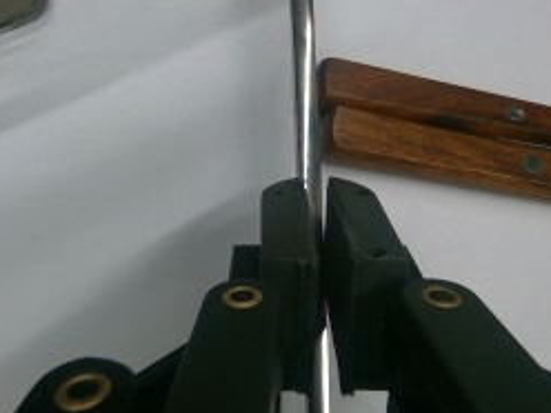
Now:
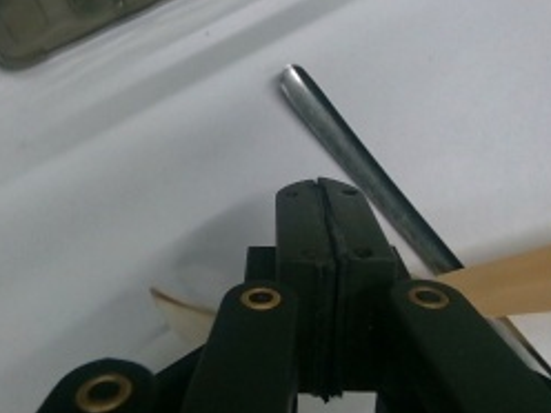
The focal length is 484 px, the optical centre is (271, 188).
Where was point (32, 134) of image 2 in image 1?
out of view
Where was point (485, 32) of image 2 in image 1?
[125, 195]
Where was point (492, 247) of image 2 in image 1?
out of view
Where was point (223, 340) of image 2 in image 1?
on the gripper
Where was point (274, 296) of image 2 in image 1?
on the gripper
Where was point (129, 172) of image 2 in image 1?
out of view
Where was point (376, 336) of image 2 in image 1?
on the gripper
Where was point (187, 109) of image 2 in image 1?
out of view
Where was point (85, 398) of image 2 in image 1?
on the gripper
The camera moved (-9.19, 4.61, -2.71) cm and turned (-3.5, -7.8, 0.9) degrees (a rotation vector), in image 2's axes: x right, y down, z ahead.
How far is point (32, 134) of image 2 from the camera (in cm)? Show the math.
Match in image 1: out of view, so can't triangulate
Depth ≈ 13.8 cm
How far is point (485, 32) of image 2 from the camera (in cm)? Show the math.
Match in image 1: (125, 195)
Lens distortion: small
Without the rotation = (125, 195) rotated by (3.5, 7.8, -0.9) degrees = (194, 167)
Shift in x = 194 - 485 = -291 px
Pixels from centre = 194 - 271 = -77 px
Depth = (focal length × move right - pixels from centre × move ahead) / shift = (484 × (-9.19) - (-77) × (-2.71)) / (-291) = (-4447.96 - 208.67) / (-291) = -4656.63 / (-291) = 16.0 cm
